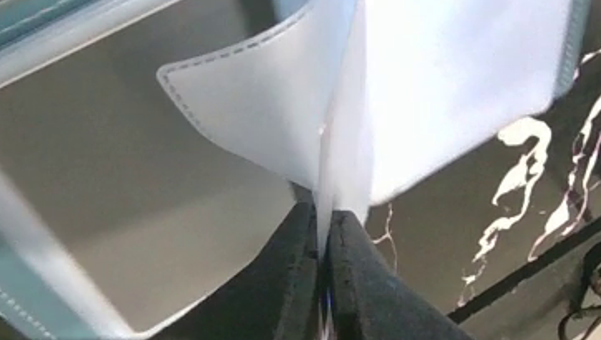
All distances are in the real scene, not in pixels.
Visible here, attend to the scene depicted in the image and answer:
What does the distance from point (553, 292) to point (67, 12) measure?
314 mm

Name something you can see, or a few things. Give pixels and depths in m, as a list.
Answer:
- grey flat rectangle [92, 178]: 0.134 m

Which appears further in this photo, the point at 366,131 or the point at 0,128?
the point at 366,131

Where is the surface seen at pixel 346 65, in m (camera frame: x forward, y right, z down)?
(0.147, 0.010, -0.022)

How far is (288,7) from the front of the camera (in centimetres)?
12.9

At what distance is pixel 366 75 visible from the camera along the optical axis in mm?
158

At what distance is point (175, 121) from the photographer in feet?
0.446

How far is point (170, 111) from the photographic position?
0.134 metres

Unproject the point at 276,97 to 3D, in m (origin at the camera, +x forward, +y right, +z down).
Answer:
(0.139, -0.004, -0.014)

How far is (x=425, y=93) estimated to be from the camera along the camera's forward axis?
17.5cm

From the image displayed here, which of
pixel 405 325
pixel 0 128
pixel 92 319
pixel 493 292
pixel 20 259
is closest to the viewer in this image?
pixel 405 325

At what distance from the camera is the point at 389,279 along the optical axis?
10.2cm

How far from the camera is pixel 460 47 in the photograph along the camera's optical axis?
0.555 ft

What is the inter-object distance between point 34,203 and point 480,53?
0.108 metres

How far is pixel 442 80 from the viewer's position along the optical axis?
0.574 ft

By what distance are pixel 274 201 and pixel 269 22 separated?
0.050m

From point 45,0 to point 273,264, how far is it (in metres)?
0.054

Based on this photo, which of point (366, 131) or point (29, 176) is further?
point (366, 131)
